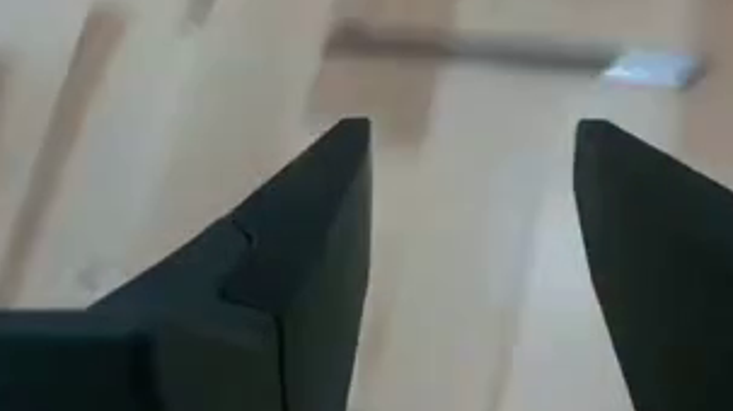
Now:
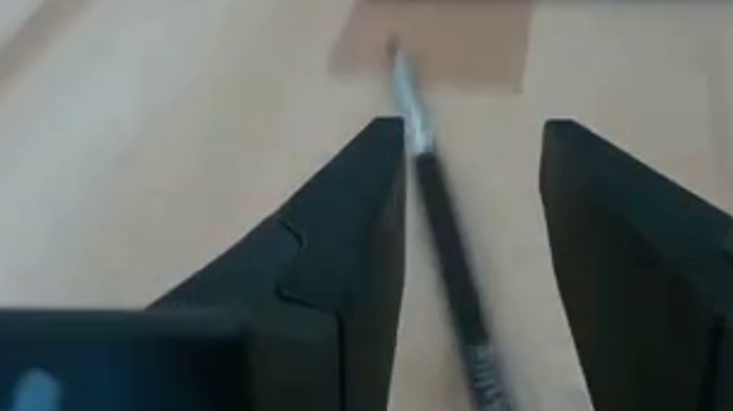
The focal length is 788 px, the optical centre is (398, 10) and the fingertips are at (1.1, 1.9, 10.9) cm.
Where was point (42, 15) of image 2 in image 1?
[88, 45]
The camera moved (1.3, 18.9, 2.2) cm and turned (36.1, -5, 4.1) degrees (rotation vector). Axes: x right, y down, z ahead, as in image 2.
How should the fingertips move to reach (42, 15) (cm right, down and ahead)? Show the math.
Match in image 1: (88, 45)
Lens distortion: small
Corrected for the turn = (88, 45) rotated by (-36.1, 5, -4.1) degrees = (117, 656)
Disparity in y = 656 − 15 = 641 px
Pixels from centre = 656 − 10 = 646 px
Depth = (focal length × move down − pixels from centre × move ahead) ÷ disparity = (788 × 18.9 − 646 × 2.2) ÷ 641 = (14893.2 − 1421.2) ÷ 641 = 13472 ÷ 641 = 21.0 cm
Right of the camera = (x − centre x) × depth ÷ focal length = (42 − 398) × 21.0 ÷ 788 = -9.5 cm
Down from the camera = (y − centre y) × depth ÷ focal length = (15 − 10) × 21.0 ÷ 788 = 0.1 cm
From the fingertips = (right, down, depth) − fingertips = (-9.5, 0.1, 21.0) − (1.1, 1.9, 10.9) = (-10.6, -1.8, 10.1) cm
Between the fingers? no
